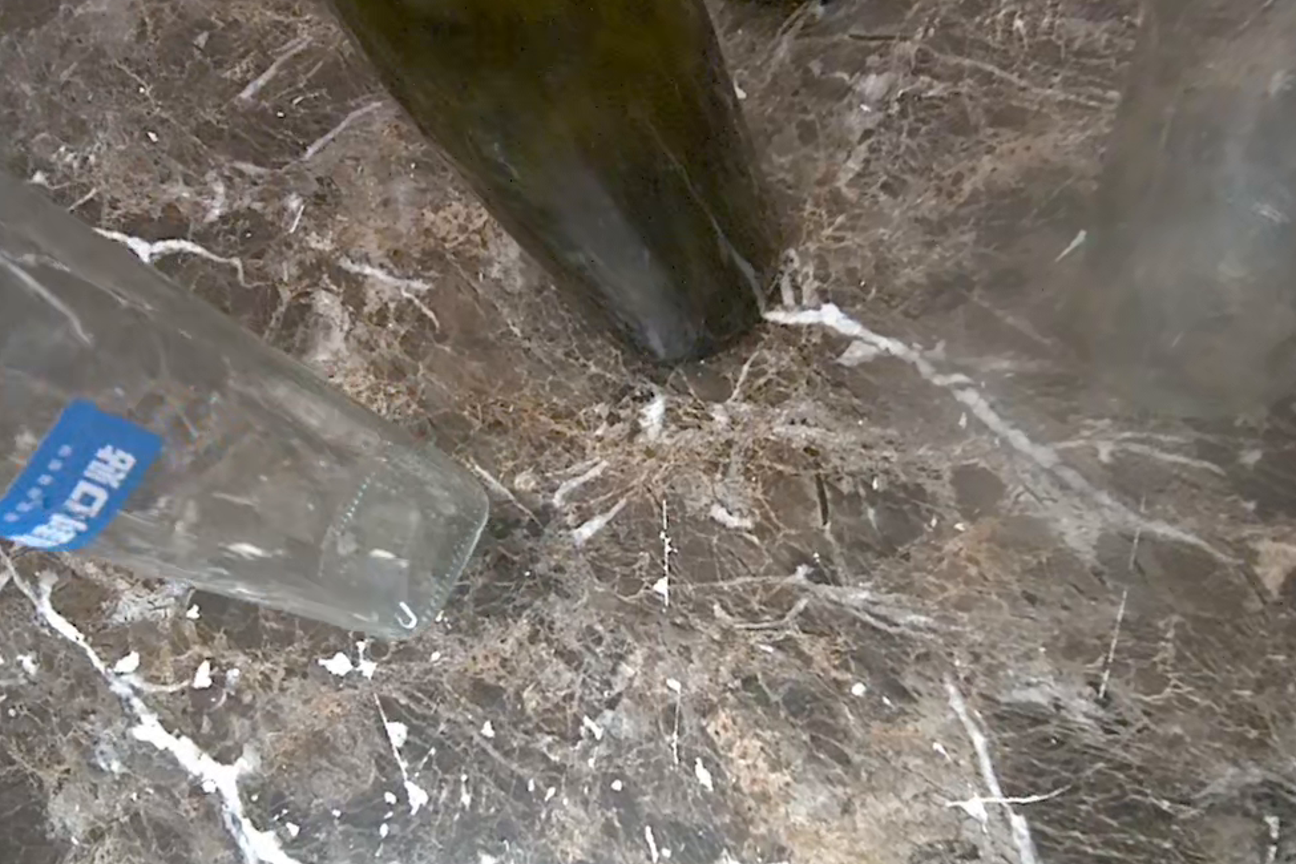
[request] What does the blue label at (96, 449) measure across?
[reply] 0.7 in.
